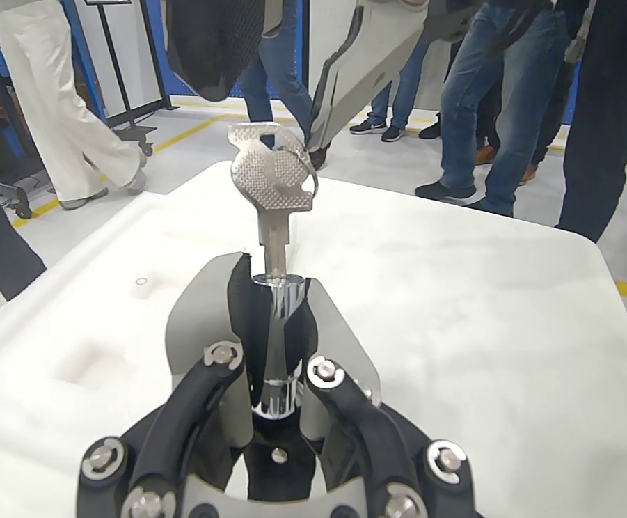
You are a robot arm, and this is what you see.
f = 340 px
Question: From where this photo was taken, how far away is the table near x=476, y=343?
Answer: 316 mm

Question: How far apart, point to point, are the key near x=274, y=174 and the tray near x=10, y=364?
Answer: 257 mm

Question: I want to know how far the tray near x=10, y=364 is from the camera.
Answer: 210 mm

